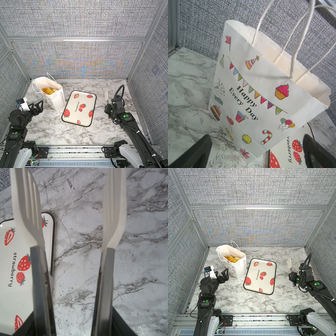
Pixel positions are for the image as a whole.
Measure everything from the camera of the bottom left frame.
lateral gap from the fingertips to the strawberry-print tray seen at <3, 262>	Left by 0.28 metres
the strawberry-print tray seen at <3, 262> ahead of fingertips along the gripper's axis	0.23 metres
